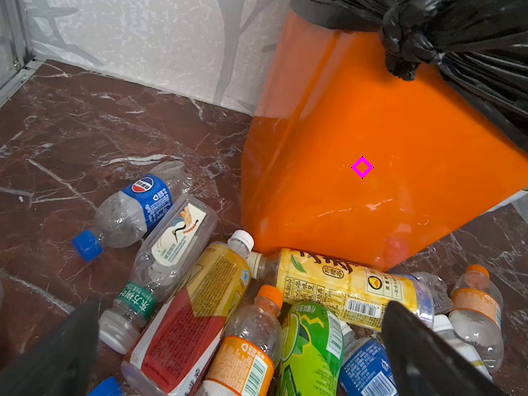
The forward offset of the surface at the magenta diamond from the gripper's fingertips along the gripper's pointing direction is 17.4 cm.
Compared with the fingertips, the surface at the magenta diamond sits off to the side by 12.0 cm to the right.
